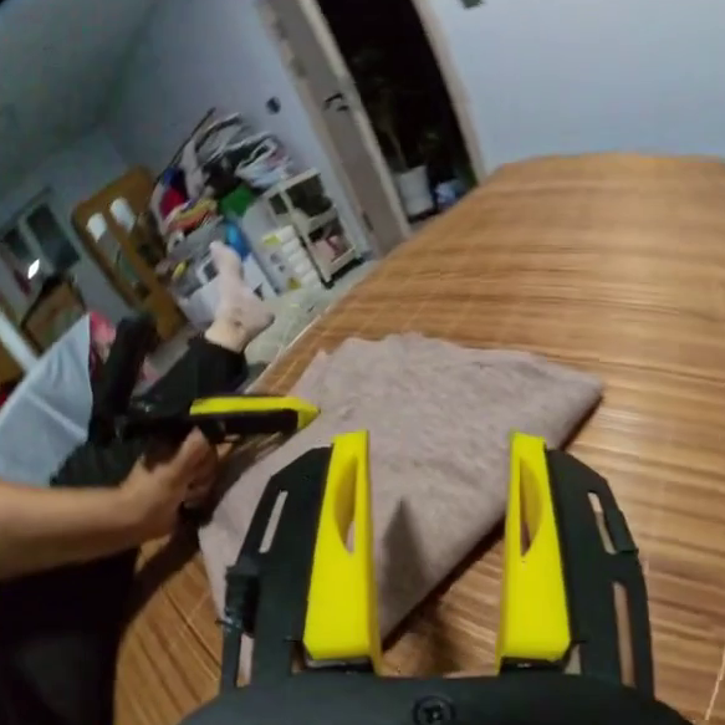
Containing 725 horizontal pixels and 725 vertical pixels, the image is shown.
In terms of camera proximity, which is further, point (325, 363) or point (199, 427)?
point (325, 363)

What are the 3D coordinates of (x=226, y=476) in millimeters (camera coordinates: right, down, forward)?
(-171, 130, 402)

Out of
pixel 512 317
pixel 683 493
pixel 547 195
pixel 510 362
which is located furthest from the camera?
pixel 547 195

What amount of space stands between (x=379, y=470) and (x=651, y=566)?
0.238 metres

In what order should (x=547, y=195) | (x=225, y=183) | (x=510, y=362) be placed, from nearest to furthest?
(x=510, y=362) → (x=547, y=195) → (x=225, y=183)

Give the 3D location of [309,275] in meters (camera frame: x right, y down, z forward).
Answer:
(-0.447, -0.712, 2.880)

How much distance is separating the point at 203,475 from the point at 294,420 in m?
0.121

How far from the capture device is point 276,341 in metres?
0.855

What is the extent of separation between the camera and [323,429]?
15.15 inches

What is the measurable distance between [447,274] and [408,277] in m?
0.080

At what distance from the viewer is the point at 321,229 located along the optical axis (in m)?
2.870

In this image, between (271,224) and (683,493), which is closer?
(683,493)

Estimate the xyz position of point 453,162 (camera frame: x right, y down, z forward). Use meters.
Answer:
(0.875, -2.287, 3.577)

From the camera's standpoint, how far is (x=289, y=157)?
2781mm

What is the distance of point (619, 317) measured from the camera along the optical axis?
344 millimetres

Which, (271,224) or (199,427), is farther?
(271,224)

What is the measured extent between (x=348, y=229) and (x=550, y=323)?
285.2 cm

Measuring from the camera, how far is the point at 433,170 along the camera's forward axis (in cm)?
355.9

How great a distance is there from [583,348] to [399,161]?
12.660 ft

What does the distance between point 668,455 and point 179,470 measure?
18.05 inches

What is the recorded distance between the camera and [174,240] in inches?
105.93

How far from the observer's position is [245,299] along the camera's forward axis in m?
0.914

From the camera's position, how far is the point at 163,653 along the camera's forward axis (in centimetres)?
26.7
